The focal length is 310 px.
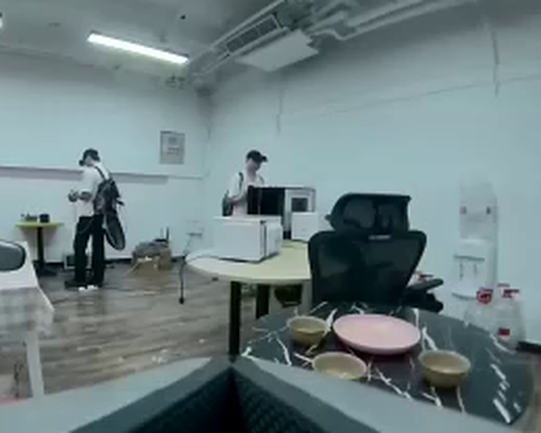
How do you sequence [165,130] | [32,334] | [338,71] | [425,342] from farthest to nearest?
[165,130]
[338,71]
[32,334]
[425,342]

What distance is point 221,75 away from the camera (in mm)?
4999

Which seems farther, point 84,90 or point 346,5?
point 84,90

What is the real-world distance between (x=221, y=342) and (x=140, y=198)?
323.0cm

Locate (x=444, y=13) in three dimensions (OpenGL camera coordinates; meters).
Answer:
(1.678, 1.875, -2.505)

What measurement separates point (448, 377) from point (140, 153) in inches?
194.62

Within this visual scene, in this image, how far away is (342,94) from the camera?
3.420 meters

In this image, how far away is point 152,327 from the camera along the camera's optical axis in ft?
8.077

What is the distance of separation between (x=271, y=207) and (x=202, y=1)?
2615 millimetres

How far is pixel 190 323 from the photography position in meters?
2.642

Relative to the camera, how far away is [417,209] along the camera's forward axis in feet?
9.191

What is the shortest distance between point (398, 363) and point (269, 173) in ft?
12.070

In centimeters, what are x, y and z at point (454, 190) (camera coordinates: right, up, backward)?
(158.8, 21.6, -255.6)

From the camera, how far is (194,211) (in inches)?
212.78

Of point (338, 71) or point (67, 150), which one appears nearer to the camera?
point (338, 71)

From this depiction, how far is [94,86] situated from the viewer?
407.6 centimetres

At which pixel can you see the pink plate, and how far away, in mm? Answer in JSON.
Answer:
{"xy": [379, 332], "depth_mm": 920}

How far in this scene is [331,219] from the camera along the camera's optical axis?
1.262m
